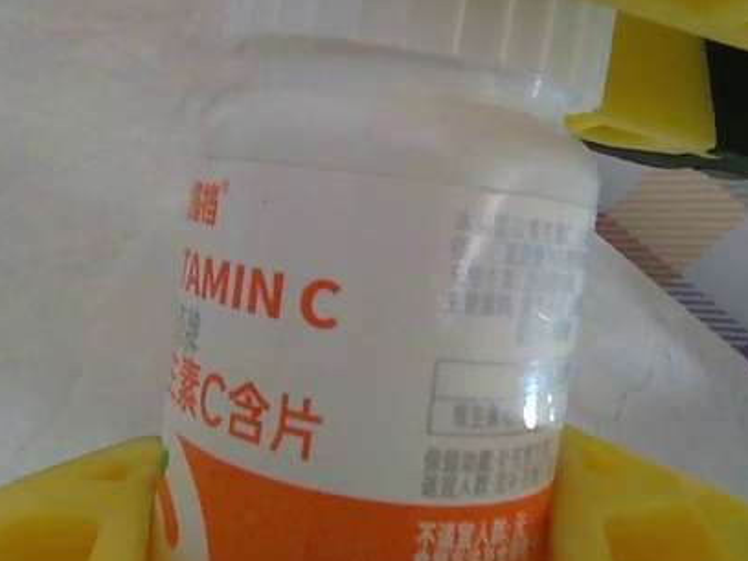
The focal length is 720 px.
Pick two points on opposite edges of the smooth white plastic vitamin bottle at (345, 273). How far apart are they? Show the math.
Physical size ~ 4.2 cm
Edge pixels: (184, 250), (576, 308)
Apparent size = sqrt((576 - 184)**2 + (308 - 250)**2) = 396 px
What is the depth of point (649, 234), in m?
0.673
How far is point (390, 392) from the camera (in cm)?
6.5
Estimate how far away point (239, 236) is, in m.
0.070
